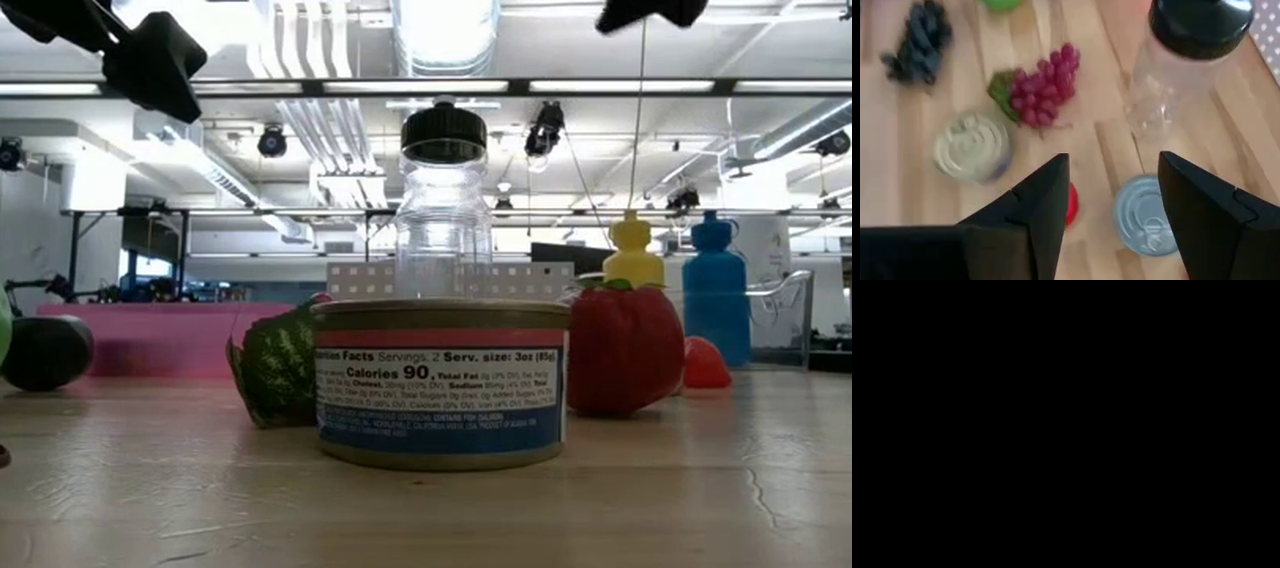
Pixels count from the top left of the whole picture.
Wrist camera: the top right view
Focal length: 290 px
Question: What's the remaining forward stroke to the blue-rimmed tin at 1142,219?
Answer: About 0.147 metres, forward only.

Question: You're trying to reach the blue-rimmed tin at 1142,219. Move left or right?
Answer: Right, judging by the image.

